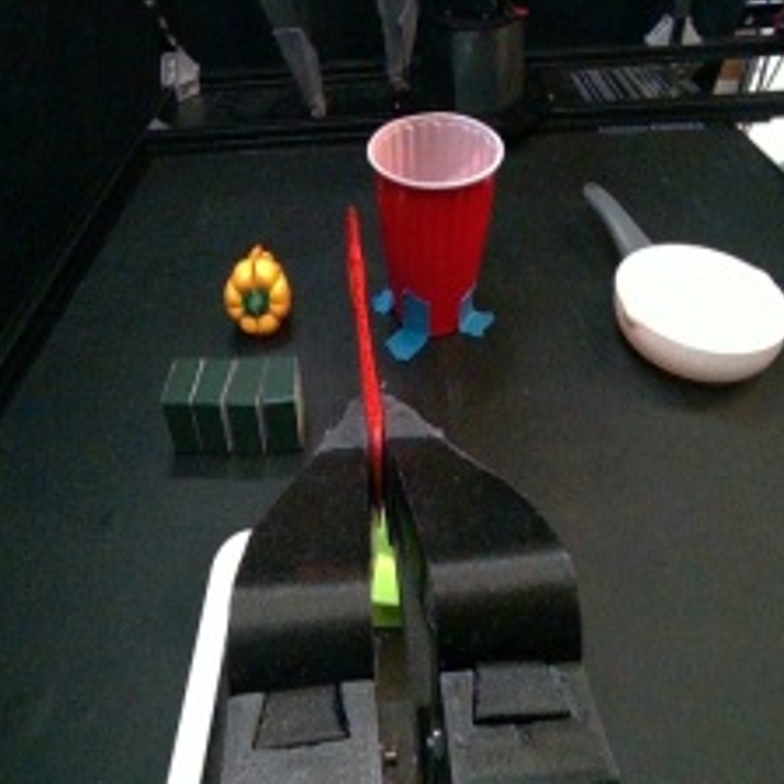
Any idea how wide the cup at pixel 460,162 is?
75 mm
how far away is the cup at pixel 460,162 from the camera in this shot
433 mm
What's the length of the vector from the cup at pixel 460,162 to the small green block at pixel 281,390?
198 mm
